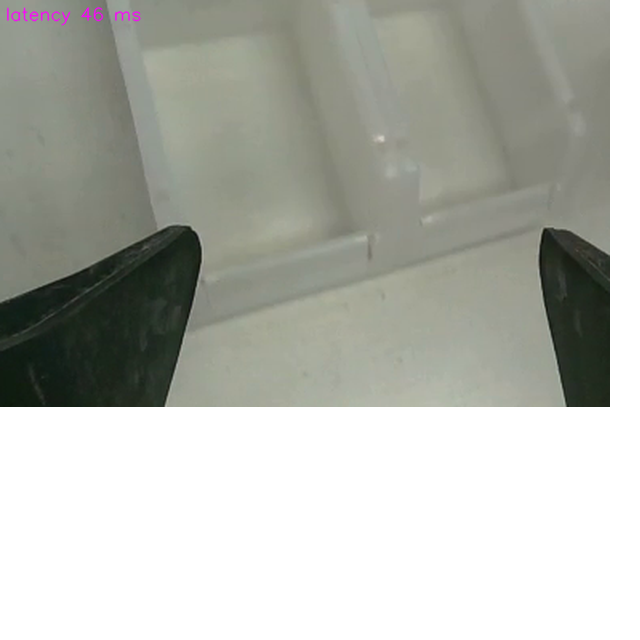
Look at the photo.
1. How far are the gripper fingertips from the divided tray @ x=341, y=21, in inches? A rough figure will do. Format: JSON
{"result_in": 9}
